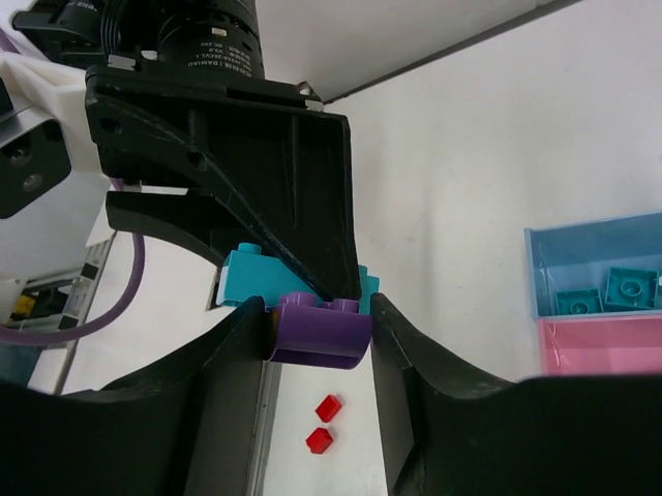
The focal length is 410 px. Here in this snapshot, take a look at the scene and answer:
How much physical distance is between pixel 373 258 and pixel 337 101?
309mm

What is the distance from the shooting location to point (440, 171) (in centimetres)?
48.5

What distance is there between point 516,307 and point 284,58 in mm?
551

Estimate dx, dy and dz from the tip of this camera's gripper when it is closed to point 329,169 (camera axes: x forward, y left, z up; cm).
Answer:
(3.0, -0.4, 5.5)

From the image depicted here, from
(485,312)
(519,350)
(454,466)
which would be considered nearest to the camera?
(454,466)

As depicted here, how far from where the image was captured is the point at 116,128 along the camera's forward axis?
15.1 centimetres

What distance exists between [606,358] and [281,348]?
0.296 metres

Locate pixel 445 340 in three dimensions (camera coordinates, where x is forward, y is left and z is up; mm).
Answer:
(394, -108, -87)

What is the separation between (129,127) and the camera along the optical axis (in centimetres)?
14.8

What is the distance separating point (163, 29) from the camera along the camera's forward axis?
0.203m

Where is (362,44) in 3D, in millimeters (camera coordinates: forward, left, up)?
(652, -47, 331)

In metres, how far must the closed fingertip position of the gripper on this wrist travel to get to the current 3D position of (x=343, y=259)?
0.022

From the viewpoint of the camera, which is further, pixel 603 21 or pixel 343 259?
pixel 603 21

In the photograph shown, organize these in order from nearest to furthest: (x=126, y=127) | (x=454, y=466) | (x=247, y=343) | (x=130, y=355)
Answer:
1. (x=454, y=466)
2. (x=247, y=343)
3. (x=126, y=127)
4. (x=130, y=355)

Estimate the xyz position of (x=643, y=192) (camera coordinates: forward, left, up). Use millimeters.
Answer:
(354, -272, 51)

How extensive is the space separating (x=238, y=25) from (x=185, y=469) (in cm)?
20.9

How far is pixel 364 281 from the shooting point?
16.6 cm

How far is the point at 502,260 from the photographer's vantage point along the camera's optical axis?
15.63 inches

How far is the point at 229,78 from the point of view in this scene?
0.172m

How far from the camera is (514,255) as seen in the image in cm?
39.3

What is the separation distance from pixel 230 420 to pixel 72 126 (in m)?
0.149

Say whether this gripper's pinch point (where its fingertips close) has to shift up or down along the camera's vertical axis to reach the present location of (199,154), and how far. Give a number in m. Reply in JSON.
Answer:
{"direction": "up", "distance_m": 0.055}

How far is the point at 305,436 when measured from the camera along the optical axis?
0.430 metres

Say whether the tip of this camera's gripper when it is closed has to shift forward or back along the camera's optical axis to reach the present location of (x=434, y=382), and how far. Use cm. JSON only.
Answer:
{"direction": "back", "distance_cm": 8.0}

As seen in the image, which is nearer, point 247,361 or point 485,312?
point 247,361

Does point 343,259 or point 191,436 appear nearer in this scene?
point 191,436

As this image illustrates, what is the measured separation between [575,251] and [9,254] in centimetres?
116.5
